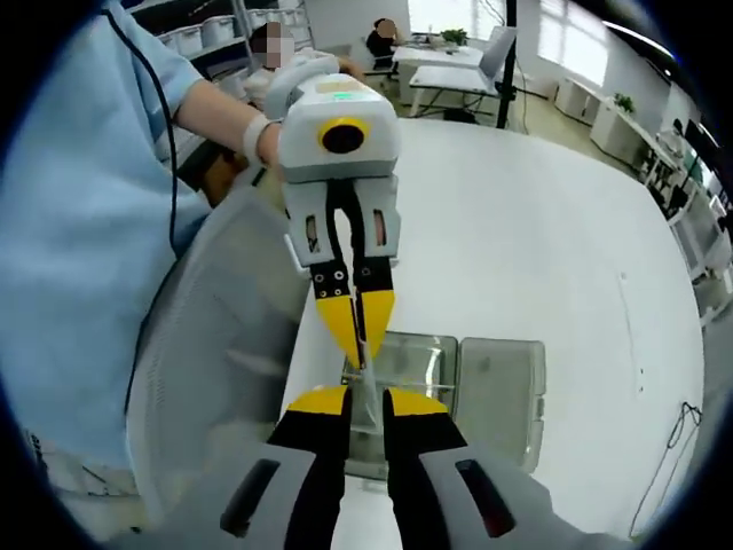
Give the 3D distance separating the spot at pixel [444, 149] and the spot at pixel [522, 244]. Roughly is fine. Don't use digits. twenty-nine centimetres
Give the 3D distance separating the spot at pixel [572, 273] and the spot at pixel [168, 258]. Roughly is fine. Don't use digits. fifty-six centimetres
Give the 3D distance separating the spot at pixel [477, 206] and the spot at pixel [226, 386]. Roughly is fine. Don't use digits. forty-eight centimetres
What depth does the camera see the spot at pixel [226, 386] at? Roughly is fine. Don't use digits. twenty-five centimetres
Can you tell how far the spot at pixel [572, 273] is from the camera? Roughly is fine. Don't use digits. thirty centimetres
